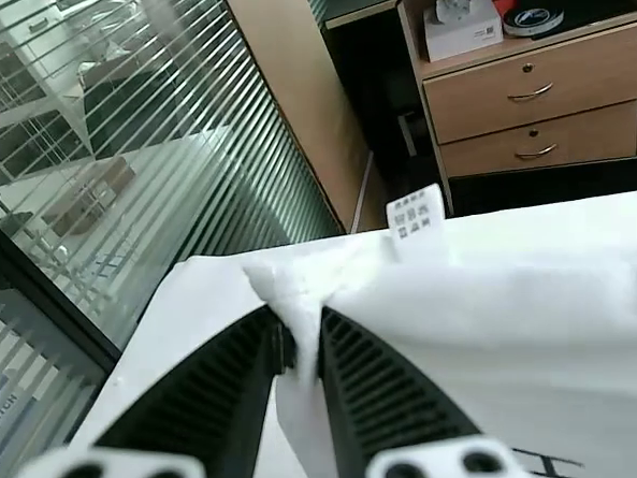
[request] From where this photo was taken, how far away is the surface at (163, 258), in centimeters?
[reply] 88.0 centimeters
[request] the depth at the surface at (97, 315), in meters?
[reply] 0.719 meters
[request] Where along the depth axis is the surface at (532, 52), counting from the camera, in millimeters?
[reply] 1316 millimeters
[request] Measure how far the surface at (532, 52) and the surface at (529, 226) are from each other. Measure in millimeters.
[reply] 977 millimeters
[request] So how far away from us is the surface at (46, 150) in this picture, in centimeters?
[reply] 73.1 centimeters
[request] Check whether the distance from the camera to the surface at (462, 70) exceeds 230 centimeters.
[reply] no
